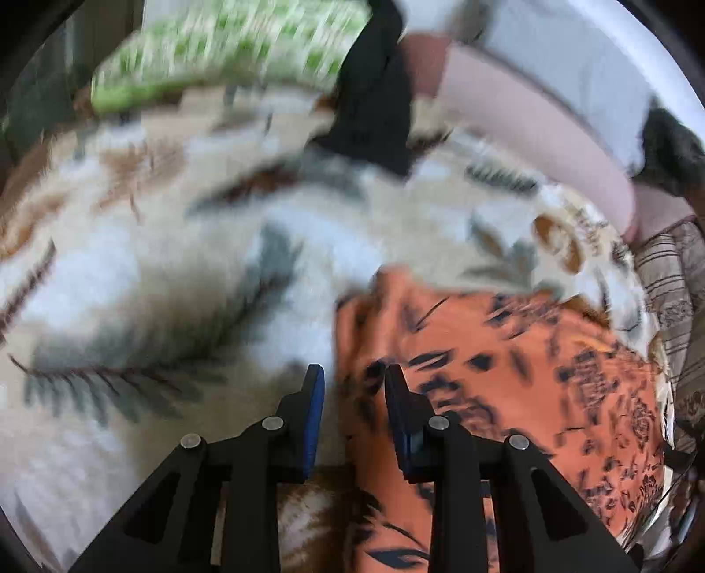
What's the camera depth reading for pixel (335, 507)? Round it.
11 cm
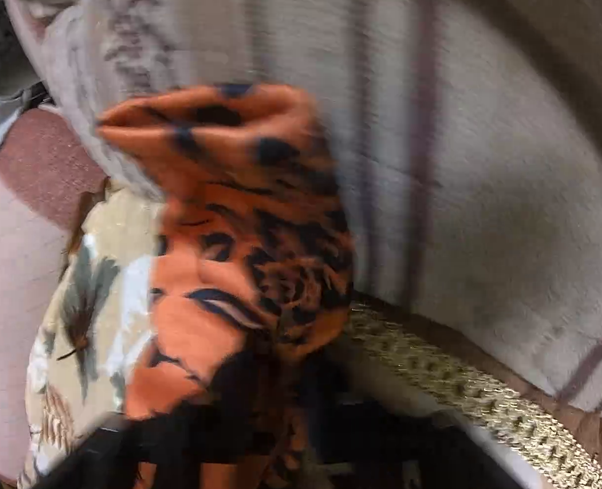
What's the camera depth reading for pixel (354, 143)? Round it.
8 cm
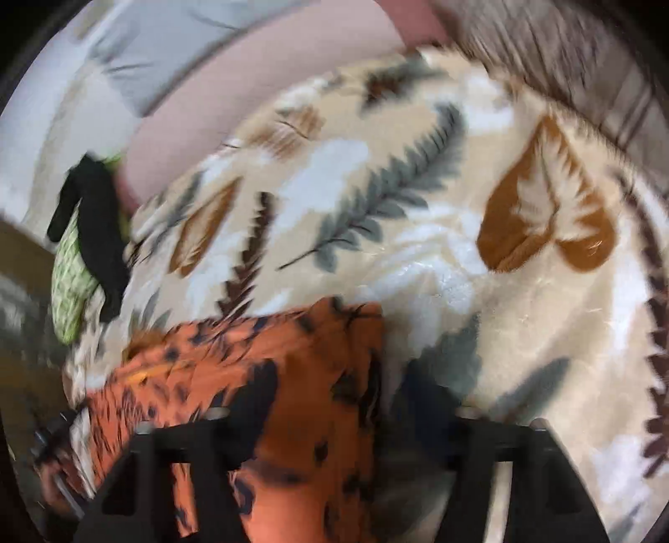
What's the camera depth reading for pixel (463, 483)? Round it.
5 cm
